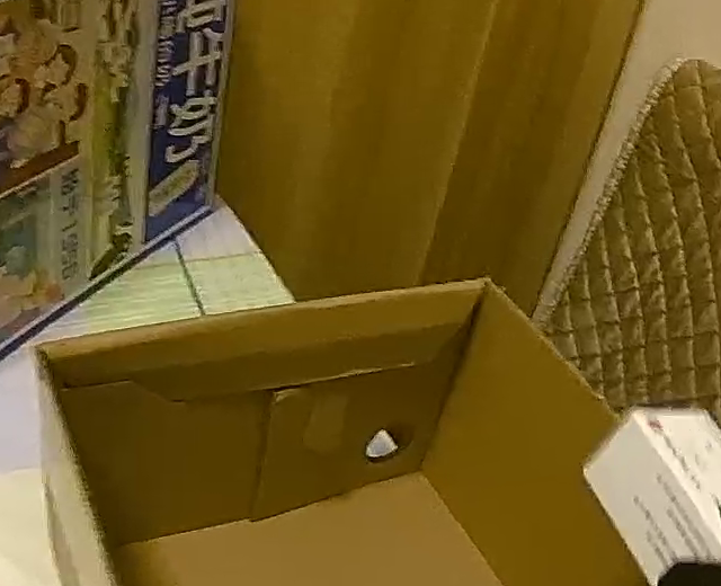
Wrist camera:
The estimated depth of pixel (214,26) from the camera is 22 in.
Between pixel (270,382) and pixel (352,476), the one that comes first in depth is pixel (270,382).
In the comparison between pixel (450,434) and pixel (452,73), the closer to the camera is pixel (450,434).
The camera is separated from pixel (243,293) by 23 in.
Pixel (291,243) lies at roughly 31 in from the camera.
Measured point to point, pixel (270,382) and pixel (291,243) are 17 in apart.
